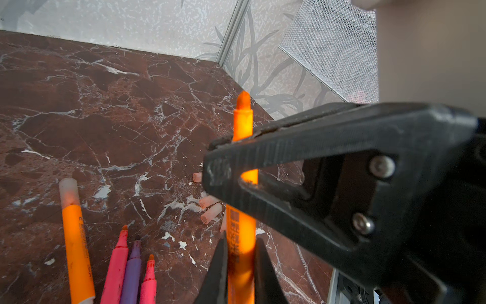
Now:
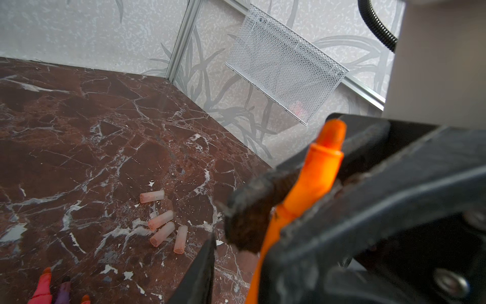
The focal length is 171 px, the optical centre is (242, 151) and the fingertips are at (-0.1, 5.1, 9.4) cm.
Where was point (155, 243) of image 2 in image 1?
[205, 221]
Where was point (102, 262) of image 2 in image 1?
[162, 229]
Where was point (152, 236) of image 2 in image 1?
[203, 214]
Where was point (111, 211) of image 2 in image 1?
[170, 185]
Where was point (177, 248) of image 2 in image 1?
[224, 229]
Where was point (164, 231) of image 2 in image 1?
[212, 211]
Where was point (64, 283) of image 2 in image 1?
[136, 241]
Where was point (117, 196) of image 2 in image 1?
[175, 172]
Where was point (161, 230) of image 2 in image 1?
[210, 209]
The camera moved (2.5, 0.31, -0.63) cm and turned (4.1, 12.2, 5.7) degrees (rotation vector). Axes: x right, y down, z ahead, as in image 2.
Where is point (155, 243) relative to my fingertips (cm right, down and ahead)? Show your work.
Same point in image 1: (205, 221)
Lens distortion: small
With the camera's turn undone = (205, 221) rotated by (-4.1, -12.2, -5.7) degrees = (171, 247)
Parallax in x = 171 - 155 = 16 px
Pixels from centre = 171 - 242 = -71 px
Depth = (focal length × move right - pixels from centre × move ahead) / parallax = (171 × 2.5 - (-71) × (-0.63)) / 16 = (427.5 - 44.73) / 16 = 382.77 / 16 = 23.9 cm
Right of the camera ≈ -12.2 cm
Down from the camera ≈ 12.1 cm
Offset = (right, down, depth) - fingertips = (-12.2, 12.1, 23.9) - (-0.1, 5.1, 9.4) = (-12.1, 7.0, 14.5) cm
Between the fingers? no
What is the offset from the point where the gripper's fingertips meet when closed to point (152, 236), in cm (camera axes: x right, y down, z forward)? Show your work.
Same point in image 1: (203, 214)
Lens distortion: small
With the camera's turn undone = (203, 214) rotated by (-4.1, -12.2, -5.7) degrees = (168, 240)
Parallax in x = 168 - 152 = 16 px
Pixels from centre = 168 - 242 = -74 px
Depth = (focal length × move right - pixels from centre × move ahead) / parallax = (171 × 2.5 - (-74) × (-0.63)) / 16 = (427.5 - 46.62) / 16 = 380.88 / 16 = 23.8 cm
Right of the camera ≈ -12.5 cm
Down from the camera ≈ 11.2 cm
Offset = (right, down, depth) - fingertips = (-12.5, 11.2, 23.8) - (-0.1, 5.1, 9.4) = (-12.4, 6.1, 14.4) cm
Between the fingers? no
